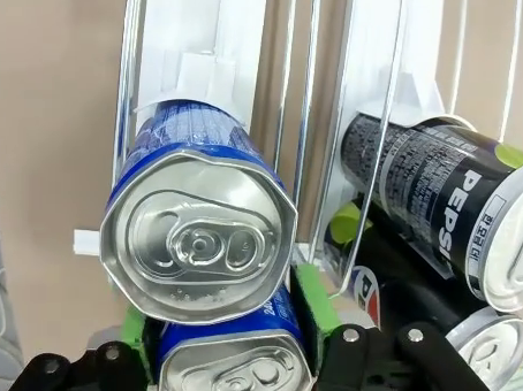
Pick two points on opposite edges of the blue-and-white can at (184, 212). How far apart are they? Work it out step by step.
Physical size: about 4.7 cm
Endpoints: (117, 184), (290, 257)
Size in the image = sqrt((290 - 117)^2 + (257 - 184)^2) = 188 px
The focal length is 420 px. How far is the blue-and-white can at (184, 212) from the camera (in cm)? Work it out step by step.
Depth = focal length * physical size / size in the image = 420 * 4.7 / 188 = 10.5 cm
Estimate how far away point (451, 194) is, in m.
0.135
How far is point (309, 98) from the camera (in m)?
0.239
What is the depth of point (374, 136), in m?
0.207
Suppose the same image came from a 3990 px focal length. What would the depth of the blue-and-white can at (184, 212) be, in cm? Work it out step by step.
Depth = focal length * physical size / size in the image = 3990 * 4.7 / 188 = 99.8 cm
